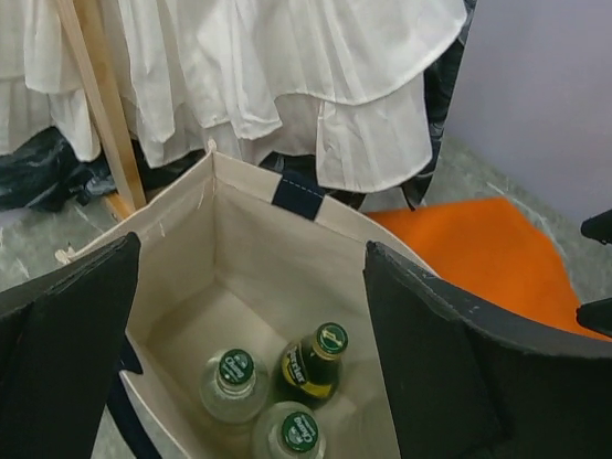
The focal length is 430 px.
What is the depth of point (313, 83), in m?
0.36
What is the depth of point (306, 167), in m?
0.51
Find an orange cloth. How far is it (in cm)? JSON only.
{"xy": [482, 246], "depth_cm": 58.9}
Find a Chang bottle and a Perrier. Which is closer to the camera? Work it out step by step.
Chang bottle: pixel (236, 379), depth: about 33.4 cm
Perrier: pixel (307, 373), depth: about 37.7 cm
Comparison: 33.4 < 37.7
Closer: Chang bottle
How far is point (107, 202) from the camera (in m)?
0.56
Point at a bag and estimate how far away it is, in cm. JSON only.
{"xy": [253, 259], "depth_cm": 45.0}
